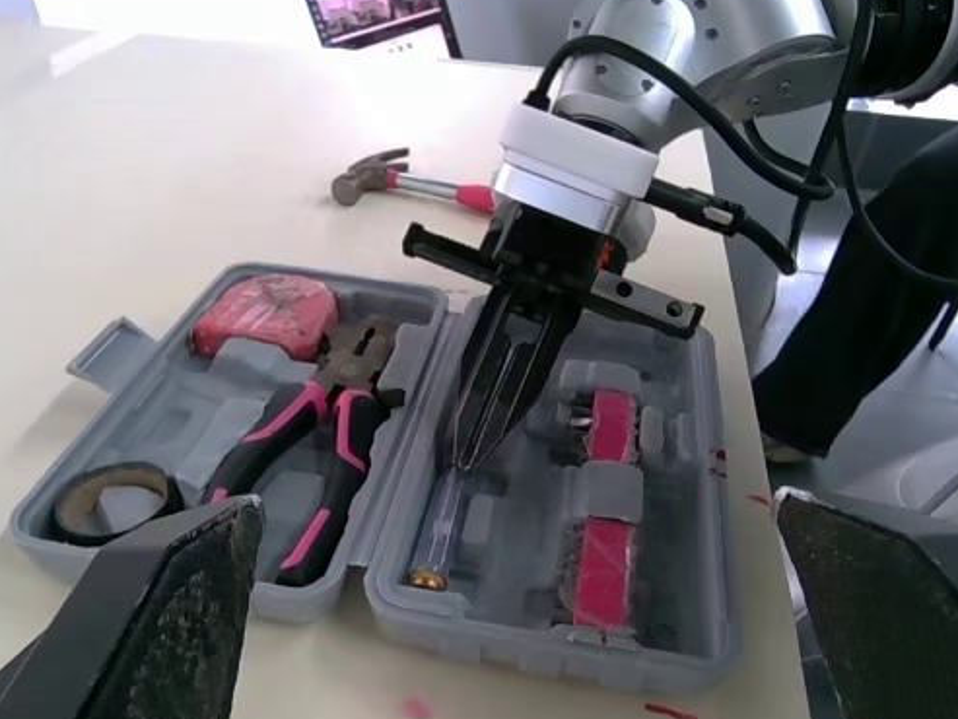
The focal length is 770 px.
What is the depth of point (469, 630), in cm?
22.9
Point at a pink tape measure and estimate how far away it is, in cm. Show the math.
Position in the image: (265, 319)
Edge pixels: (201, 315), (337, 318)
Apparent span = √((337 − 201)² + (318 − 315)²) = 136 px
Actual span ≈ 6.2 cm
Distance = focal length × actual span / apparent span = 770 × 6.2 / 136 = 35.1 cm
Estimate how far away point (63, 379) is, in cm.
33.2
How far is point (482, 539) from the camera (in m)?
0.267
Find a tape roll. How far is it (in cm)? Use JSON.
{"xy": [102, 502], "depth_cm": 26.8}
